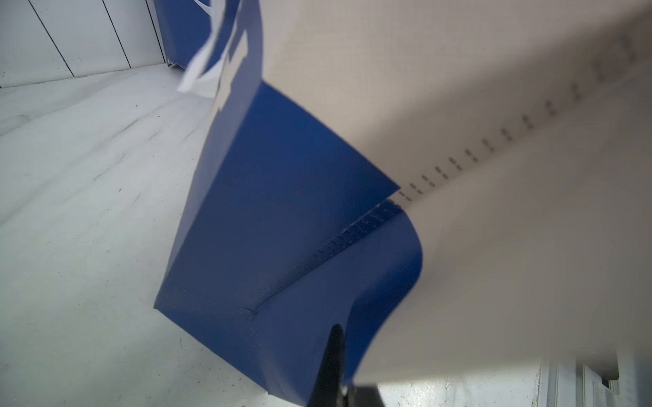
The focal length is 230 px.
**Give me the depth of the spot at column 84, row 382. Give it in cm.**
about 16.3 centimetres

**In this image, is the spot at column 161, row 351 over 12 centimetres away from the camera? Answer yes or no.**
yes

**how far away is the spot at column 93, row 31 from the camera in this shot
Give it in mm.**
about 353 millimetres

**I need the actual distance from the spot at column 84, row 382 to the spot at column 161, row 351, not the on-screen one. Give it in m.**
about 0.045 metres

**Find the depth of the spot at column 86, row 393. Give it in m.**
about 0.160 metres

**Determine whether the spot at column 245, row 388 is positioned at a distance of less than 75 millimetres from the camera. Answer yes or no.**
no

